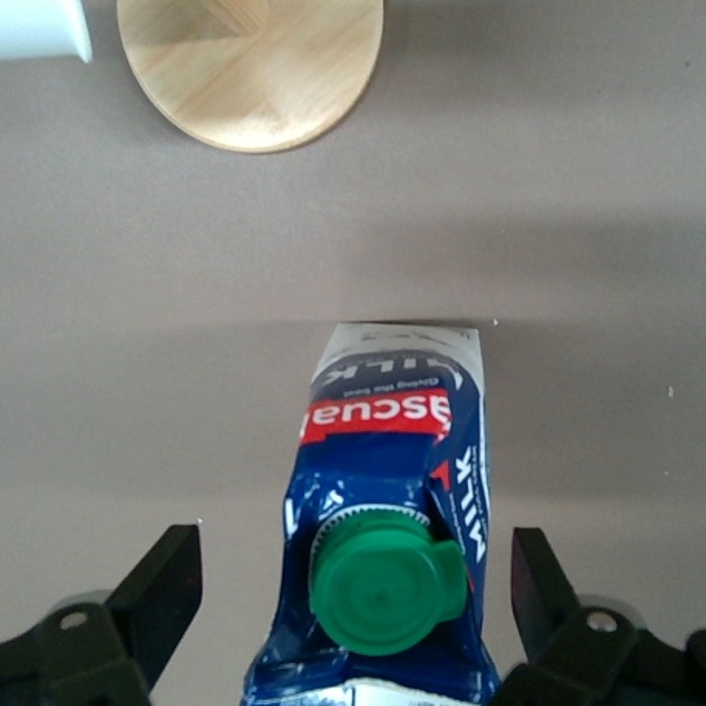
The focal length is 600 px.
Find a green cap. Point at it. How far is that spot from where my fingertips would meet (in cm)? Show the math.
Where the fingertips would meet: pixel (355, 568), depth ≈ 16.4 cm
Green cap: pixel (385, 581), depth ≈ 13.1 cm
Forward = object depth − fingertip depth = 13.1 − 16.4 = -3.3 cm
Right of the fingertips ≈ 0.9 cm
Down from the fingertips ≈ -1.0 cm
Straight-line distance = √(forward² + right² + down²) = √((-3.3)² + 0.9² + (-1.0)²) = 3.6 cm
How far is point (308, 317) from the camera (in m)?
0.320
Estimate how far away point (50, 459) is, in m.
0.349
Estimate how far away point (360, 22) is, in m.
0.276
